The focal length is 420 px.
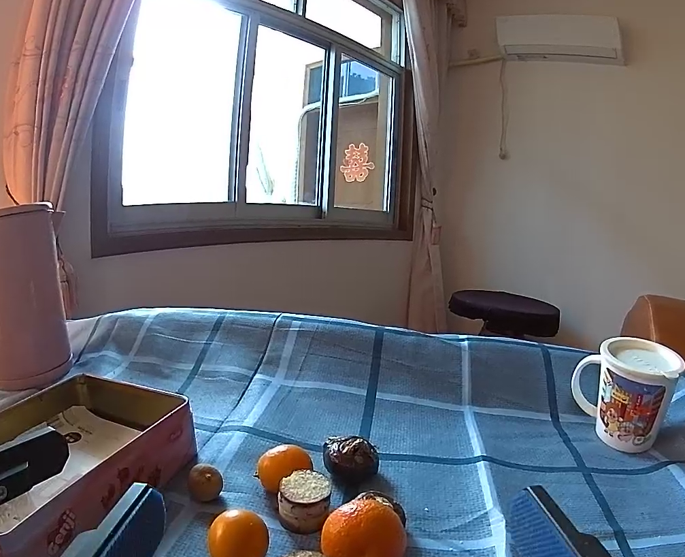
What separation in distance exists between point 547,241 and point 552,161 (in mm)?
497

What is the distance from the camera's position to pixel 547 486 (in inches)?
11.01

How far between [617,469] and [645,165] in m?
2.31

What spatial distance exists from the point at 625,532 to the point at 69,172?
1301 mm

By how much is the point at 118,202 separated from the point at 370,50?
5.297 ft

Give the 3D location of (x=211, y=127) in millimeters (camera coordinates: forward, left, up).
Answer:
(1530, 502, 616)

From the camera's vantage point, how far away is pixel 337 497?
10.55 inches

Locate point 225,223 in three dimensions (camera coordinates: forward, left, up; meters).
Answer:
(1.578, 0.449, 0.227)

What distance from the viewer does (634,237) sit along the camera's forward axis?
1955 mm

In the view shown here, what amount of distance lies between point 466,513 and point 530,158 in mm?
2508

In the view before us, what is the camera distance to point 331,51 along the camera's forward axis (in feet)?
6.29

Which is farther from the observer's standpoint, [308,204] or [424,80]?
[424,80]

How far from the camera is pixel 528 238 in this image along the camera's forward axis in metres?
2.38

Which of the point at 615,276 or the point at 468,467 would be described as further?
the point at 615,276

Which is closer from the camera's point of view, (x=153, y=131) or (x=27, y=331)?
(x=27, y=331)

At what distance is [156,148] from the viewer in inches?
53.28

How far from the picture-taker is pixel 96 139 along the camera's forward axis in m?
1.09

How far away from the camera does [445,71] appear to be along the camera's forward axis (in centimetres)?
245.7

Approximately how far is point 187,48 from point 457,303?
1746mm

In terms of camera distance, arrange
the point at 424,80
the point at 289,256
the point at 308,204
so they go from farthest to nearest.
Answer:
the point at 424,80
the point at 308,204
the point at 289,256

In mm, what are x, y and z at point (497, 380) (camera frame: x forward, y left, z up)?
(442, -177, -110)

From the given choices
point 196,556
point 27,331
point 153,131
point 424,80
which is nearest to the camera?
point 196,556

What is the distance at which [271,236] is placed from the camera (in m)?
1.71
